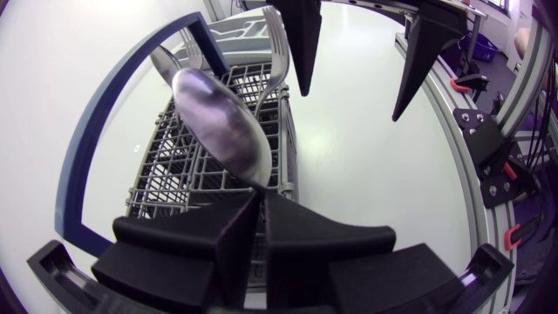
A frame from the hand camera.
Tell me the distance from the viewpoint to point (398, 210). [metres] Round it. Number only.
0.20
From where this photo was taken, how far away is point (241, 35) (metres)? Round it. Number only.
0.49
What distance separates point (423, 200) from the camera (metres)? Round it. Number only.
0.19
